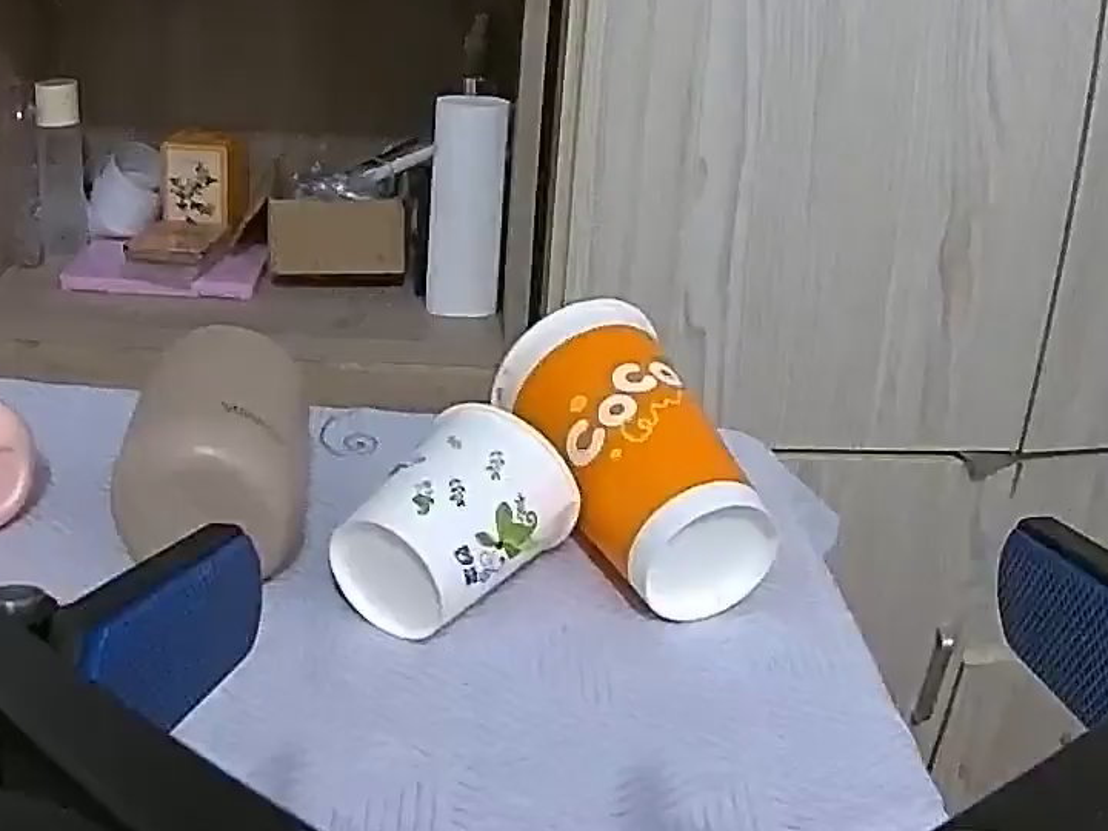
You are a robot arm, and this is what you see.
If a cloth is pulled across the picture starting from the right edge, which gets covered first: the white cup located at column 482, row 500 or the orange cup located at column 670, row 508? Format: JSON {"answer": "the orange cup"}
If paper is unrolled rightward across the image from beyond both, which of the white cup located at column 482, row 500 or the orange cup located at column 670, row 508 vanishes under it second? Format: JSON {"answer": "the orange cup"}
